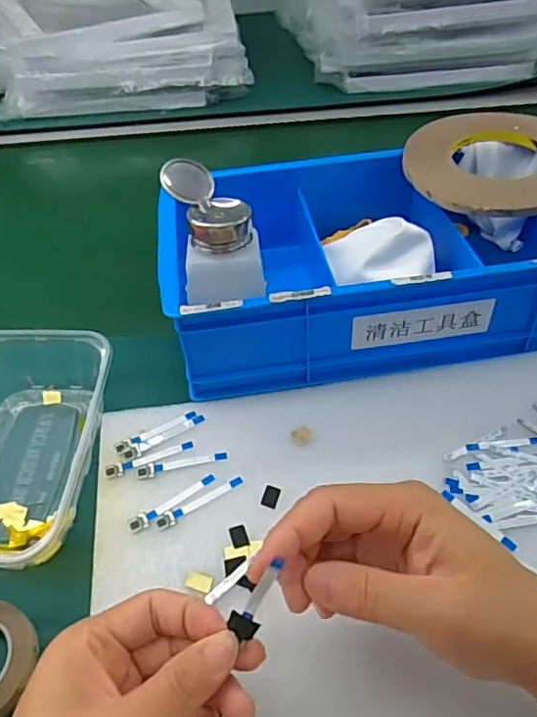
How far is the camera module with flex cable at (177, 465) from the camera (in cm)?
38.0
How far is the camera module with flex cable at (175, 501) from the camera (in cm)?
36.2
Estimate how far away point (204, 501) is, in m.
0.361
